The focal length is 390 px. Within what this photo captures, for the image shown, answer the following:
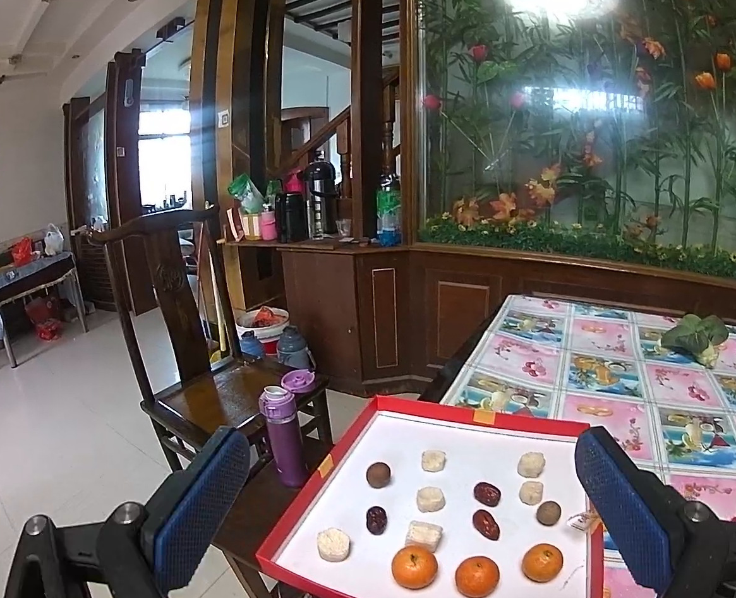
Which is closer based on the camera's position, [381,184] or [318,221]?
[381,184]

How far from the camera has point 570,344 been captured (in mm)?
648

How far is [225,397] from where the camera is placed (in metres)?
1.011

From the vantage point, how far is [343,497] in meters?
0.338

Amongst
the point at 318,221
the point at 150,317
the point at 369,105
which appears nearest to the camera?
the point at 369,105

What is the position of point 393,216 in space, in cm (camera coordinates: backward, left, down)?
(-165.5, -10.8, -35.7)

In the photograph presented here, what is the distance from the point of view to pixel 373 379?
1.846 metres

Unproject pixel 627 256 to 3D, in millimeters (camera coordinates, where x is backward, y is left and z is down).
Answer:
(-1307, -1027, -182)

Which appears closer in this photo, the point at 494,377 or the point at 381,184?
the point at 494,377

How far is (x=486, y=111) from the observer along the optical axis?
1.432 meters

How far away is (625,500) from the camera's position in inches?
2.71

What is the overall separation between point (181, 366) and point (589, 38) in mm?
1903

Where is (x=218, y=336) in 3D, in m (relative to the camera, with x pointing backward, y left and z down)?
(-2.191, 0.888, 0.215)

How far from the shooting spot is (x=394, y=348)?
1.821 metres

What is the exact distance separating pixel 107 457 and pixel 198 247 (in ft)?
4.240

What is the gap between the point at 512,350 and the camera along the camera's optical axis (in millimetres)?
630

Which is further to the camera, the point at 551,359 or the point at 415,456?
the point at 551,359

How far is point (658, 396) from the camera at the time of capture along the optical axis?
1.479 feet

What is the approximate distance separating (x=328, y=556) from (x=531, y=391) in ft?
1.239

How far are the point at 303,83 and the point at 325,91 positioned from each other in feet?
1.134

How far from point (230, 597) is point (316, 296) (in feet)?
4.335

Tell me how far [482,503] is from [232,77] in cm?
221.7

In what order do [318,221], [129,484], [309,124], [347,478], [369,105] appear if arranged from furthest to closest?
1. [309,124]
2. [318,221]
3. [369,105]
4. [129,484]
5. [347,478]
